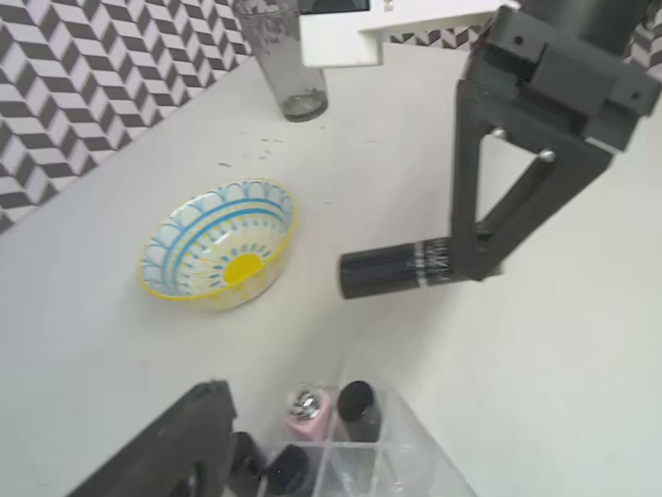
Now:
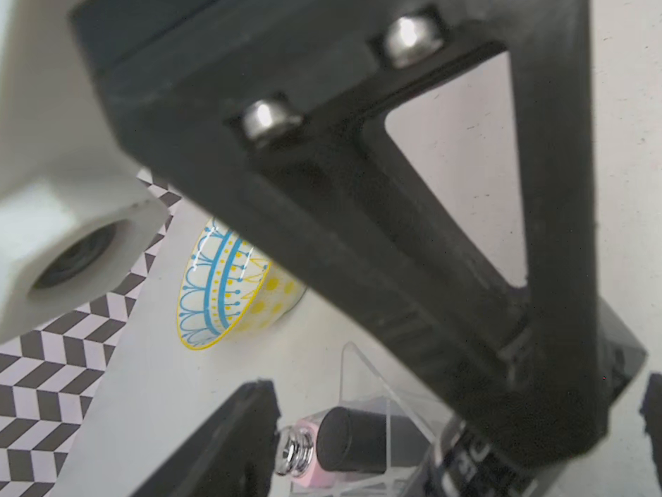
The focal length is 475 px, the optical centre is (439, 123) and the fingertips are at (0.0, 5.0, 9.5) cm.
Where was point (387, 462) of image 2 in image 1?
[378, 436]
